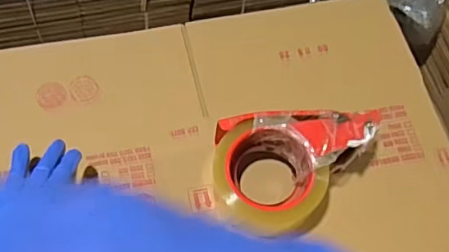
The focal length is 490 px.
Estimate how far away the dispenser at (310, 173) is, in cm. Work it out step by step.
Edge pixels: (214, 138), (375, 138)
Real span ≈ 15.3 cm
Span in the image = 375 − 214 = 161 px
Depth = focal length × real span ÷ span in the image = 490 × 15.3 ÷ 161 = 46.6 cm
